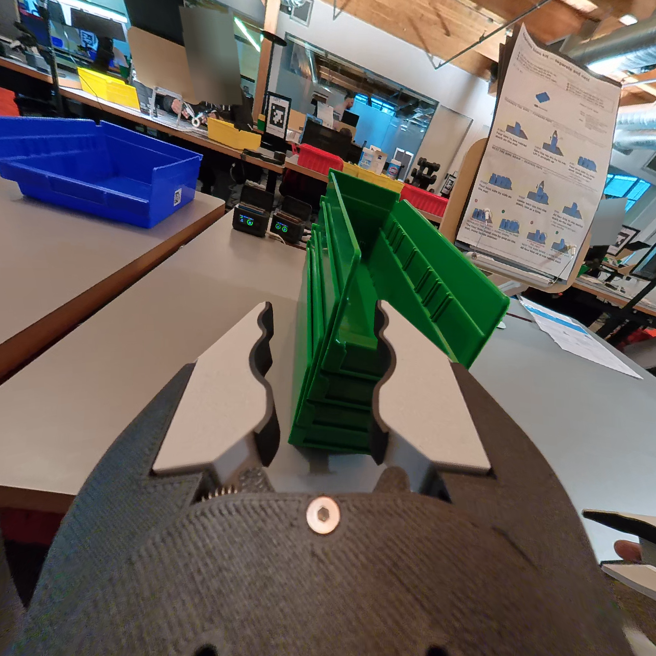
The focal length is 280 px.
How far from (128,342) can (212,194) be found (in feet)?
6.22

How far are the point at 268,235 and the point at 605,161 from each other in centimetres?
75.0

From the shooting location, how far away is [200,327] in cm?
34.2

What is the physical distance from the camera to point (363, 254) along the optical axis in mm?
423

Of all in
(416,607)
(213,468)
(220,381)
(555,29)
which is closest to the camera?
(416,607)

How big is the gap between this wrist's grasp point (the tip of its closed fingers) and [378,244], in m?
0.28

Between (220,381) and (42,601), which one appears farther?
(220,381)

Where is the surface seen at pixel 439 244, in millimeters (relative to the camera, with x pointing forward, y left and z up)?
(251, -102, 76)

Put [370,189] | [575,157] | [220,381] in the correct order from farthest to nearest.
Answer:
1. [575,157]
2. [370,189]
3. [220,381]

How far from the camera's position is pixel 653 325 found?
2.38m

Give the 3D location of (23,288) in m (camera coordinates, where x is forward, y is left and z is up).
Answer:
(0.291, 0.321, 0.041)

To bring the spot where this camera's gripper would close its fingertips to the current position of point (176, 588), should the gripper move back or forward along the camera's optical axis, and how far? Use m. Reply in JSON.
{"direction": "back", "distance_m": 0.111}

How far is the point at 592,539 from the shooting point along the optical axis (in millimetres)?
279

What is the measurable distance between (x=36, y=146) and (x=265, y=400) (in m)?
0.68

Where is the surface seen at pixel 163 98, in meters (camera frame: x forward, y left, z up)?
(1.629, 0.972, 1.358)

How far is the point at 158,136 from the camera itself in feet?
5.66

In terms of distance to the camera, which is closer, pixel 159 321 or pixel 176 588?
pixel 176 588

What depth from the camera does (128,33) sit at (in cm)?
136.0

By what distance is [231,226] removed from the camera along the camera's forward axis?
0.65 m

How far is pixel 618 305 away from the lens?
2342 mm

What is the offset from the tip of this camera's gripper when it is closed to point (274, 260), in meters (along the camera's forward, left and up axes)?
(0.419, 0.112, 0.126)

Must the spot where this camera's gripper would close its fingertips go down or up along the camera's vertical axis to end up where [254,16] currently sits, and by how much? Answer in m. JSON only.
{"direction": "up", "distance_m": 5.513}

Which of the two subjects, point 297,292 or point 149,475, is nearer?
point 149,475

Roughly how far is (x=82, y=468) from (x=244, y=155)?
178.8 cm

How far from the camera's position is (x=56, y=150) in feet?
1.63

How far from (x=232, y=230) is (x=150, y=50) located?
1570 mm

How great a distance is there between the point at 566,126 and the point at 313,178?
60.78 inches
